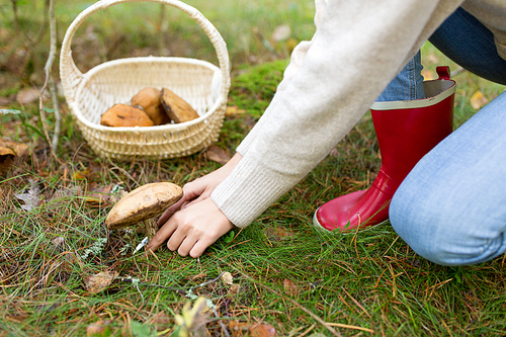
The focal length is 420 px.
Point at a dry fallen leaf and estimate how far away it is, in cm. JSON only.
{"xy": [99, 281], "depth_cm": 61.6}
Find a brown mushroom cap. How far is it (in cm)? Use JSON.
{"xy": [143, 203], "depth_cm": 58.7}
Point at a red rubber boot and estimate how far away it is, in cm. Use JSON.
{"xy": [396, 154], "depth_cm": 70.6}
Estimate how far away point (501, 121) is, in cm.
54.3
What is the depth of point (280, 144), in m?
0.55
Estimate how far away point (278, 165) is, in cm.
57.3
